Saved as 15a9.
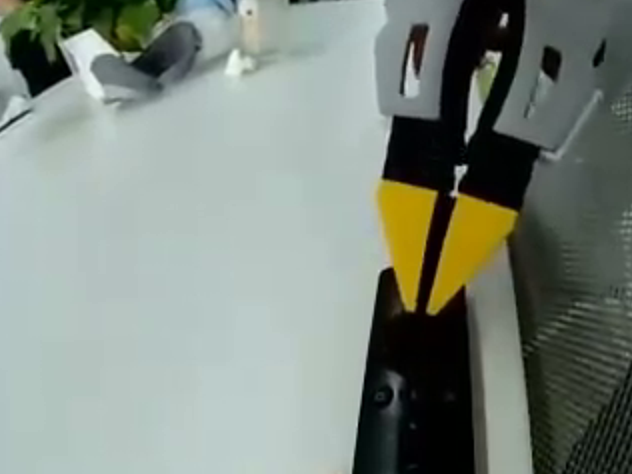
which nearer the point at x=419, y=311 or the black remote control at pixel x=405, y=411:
The black remote control at pixel x=405, y=411
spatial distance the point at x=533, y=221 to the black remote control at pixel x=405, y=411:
0.152 meters
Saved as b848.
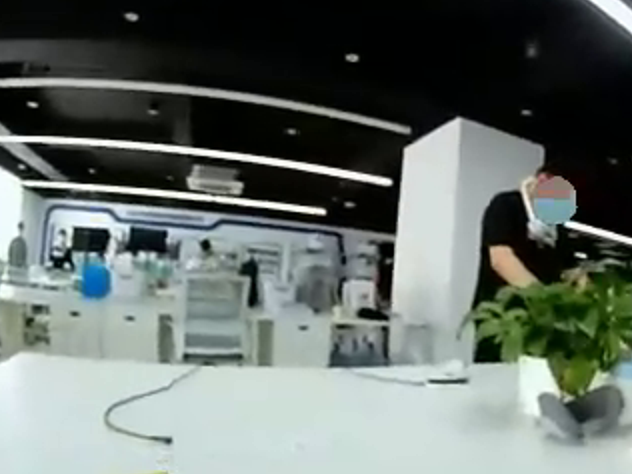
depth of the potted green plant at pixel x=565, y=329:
0.656 meters
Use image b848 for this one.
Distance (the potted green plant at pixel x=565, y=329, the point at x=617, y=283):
0.169 meters
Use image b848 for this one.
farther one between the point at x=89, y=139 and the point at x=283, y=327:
The point at x=89, y=139
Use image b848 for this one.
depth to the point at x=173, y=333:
2.465 meters
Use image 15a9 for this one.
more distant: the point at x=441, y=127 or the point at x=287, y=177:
The point at x=287, y=177
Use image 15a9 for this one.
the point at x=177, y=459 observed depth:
0.140 meters
